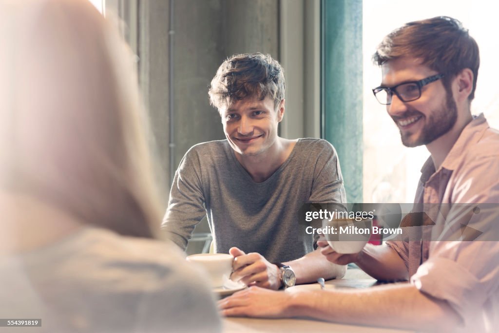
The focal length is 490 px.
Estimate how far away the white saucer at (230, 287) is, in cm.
76.7
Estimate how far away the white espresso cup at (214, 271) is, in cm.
76.5
